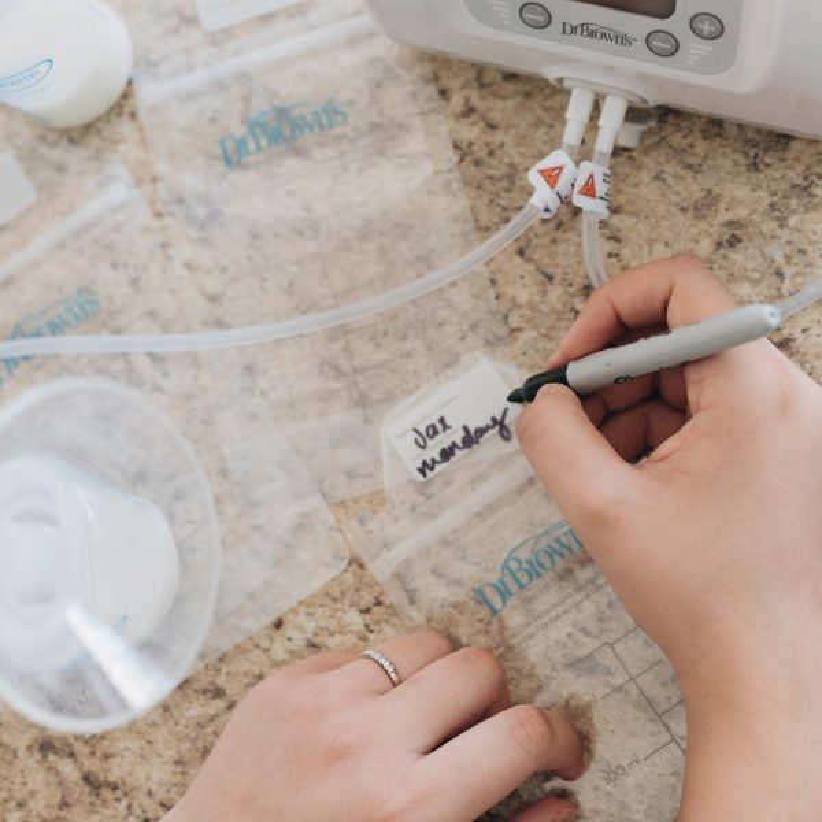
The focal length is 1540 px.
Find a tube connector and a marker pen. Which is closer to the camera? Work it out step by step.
Tube connector: pixel (577, 118), depth ~ 75.3 cm
Marker pen: pixel (656, 352), depth ~ 65.4 cm
Compare the depths: 65.4 < 75.3
Answer: marker pen
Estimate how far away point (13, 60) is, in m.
0.769
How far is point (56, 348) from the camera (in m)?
0.844
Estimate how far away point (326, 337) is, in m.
0.823
